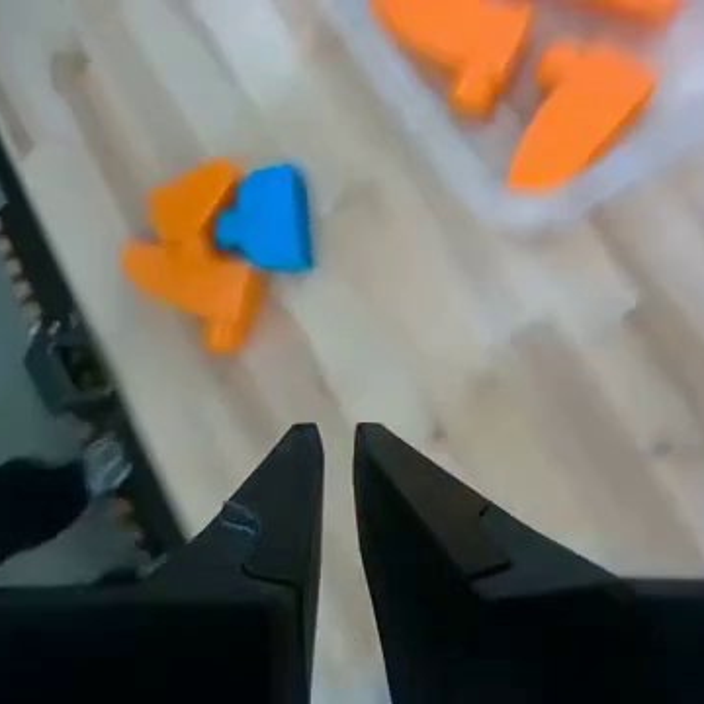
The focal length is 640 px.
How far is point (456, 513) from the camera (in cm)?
7.2
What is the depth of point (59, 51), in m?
0.487
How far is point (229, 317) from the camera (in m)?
0.398
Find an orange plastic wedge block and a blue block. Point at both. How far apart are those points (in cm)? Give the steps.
Orange plastic wedge block: at (597, 81), depth ≈ 32.7 cm
Blue block: at (263, 225), depth ≈ 39.1 cm
Difference across the image ≈ 18.7 cm
Depth difference = 39.1 - 32.7 = 6.4 cm
Straight-line distance = √(difference across the image² + depth difference²) = √(18.7² + 6.4²) = 19.8 cm
